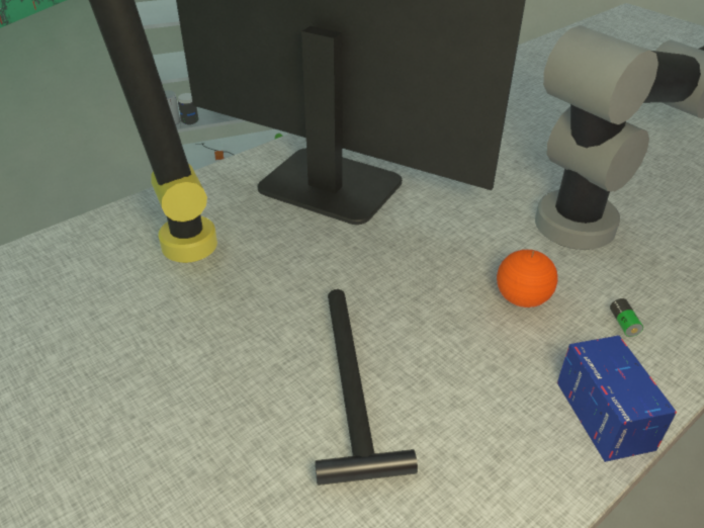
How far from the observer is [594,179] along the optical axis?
0.969m

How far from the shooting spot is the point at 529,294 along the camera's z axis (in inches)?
35.22

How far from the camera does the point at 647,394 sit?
726mm

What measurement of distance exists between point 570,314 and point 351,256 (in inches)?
13.17

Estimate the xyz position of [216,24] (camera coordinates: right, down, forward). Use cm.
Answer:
(-22.1, -39.2, 109.3)

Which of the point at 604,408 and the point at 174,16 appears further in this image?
the point at 174,16

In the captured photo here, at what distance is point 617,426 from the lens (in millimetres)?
706

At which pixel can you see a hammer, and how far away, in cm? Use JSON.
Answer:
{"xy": [357, 416], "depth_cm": 76.0}

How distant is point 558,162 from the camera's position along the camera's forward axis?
101.3cm

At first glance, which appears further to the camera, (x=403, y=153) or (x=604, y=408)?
(x=403, y=153)

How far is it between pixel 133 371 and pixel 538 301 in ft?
1.790

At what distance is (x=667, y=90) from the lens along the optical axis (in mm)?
985

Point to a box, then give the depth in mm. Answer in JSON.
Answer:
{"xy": [614, 398], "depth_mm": 722}

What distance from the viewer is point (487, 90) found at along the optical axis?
3.042 ft

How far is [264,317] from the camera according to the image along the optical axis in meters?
0.921

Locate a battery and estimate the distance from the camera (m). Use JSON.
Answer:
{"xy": [626, 318], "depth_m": 0.891}

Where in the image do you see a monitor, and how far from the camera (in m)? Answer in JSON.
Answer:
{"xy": [358, 73], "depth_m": 1.014}

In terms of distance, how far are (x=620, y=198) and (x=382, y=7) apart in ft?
1.767

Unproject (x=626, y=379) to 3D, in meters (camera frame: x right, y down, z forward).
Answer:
(0.310, 0.131, 0.742)

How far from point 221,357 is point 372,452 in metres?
0.252

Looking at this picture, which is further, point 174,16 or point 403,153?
point 174,16
